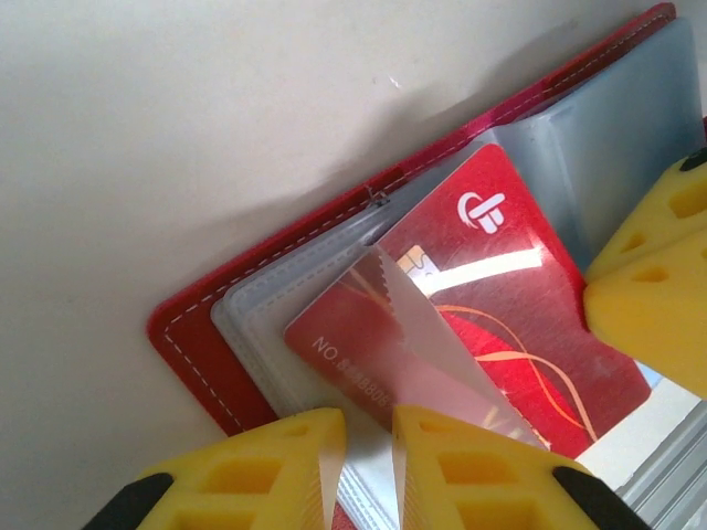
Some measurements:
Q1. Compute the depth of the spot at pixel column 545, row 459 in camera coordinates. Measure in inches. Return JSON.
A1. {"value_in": 2.6}

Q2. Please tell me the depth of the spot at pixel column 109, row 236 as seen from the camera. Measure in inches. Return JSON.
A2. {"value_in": 2.8}

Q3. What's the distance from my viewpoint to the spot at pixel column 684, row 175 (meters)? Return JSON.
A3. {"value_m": 0.098}

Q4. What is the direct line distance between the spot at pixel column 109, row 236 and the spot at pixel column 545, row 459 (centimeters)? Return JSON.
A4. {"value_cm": 7.7}

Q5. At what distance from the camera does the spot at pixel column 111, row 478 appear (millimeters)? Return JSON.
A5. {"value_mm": 79}

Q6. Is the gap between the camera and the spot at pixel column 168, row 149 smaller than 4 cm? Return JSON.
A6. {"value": false}

